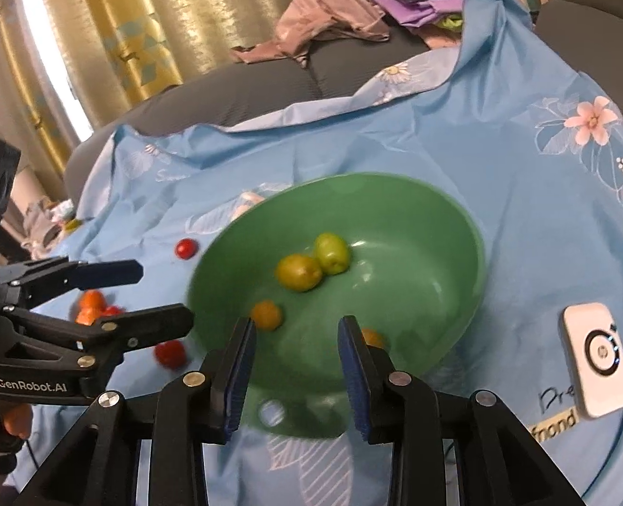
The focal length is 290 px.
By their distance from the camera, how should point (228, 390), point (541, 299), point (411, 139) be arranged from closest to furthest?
point (228, 390) → point (541, 299) → point (411, 139)

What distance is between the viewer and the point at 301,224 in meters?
0.266

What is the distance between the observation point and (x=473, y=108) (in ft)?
1.416

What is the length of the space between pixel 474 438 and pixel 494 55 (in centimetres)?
59.7

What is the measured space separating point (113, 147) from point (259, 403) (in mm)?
677

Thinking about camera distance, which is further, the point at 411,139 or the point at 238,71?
the point at 238,71

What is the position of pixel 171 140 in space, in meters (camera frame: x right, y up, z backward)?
(-0.285, 0.231, -0.519)

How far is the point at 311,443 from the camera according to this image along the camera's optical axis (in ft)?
0.513

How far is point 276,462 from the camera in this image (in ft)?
0.492

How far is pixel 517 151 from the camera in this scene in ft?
1.086

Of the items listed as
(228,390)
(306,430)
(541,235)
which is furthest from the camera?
(541,235)

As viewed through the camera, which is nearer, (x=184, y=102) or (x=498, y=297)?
(x=498, y=297)

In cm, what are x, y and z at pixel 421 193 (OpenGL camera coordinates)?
(8.4, 4.5, -20.8)

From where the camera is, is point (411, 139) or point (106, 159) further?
point (106, 159)

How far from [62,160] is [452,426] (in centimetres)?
139.1

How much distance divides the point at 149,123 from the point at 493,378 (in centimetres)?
71.7

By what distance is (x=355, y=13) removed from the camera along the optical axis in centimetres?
42.0

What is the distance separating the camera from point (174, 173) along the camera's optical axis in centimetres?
57.3

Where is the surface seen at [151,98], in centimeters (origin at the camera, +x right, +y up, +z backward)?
(-39.6, 38.8, -57.9)

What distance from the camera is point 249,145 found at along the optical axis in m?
0.556

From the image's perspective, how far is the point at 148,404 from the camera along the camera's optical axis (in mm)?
66

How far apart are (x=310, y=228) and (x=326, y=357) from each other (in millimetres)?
120

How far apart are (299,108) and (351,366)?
0.542 meters
